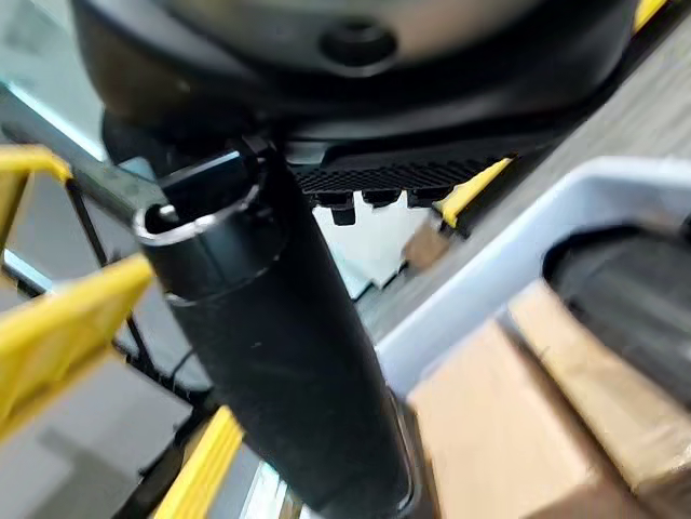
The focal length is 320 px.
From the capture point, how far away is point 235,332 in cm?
6.2

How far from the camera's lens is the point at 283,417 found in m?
0.072

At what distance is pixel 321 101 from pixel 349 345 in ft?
0.159

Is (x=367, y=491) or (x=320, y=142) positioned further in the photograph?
(x=367, y=491)

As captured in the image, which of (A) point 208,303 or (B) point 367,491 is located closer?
(A) point 208,303

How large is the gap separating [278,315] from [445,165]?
0.048m

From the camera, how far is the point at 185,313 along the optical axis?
6.1 cm

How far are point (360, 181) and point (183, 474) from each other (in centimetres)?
68.1

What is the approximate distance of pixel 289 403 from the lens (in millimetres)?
70

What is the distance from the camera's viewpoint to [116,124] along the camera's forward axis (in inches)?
2.27

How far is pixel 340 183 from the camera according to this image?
7.9 cm

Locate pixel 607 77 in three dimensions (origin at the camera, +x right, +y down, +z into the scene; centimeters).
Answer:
(4.4, -3.2, 5.4)

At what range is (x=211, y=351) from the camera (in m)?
0.065

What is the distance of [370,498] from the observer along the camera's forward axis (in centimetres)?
9.0

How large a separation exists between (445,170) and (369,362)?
0.048 metres

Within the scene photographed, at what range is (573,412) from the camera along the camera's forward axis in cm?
31.7

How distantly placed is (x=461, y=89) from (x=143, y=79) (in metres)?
0.049

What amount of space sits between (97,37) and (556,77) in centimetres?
6.9

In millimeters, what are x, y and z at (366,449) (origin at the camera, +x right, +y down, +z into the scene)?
(5, 45, 81)

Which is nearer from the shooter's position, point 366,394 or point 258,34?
point 258,34

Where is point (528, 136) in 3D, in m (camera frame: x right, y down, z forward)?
(0.033, -0.024, 0.059)
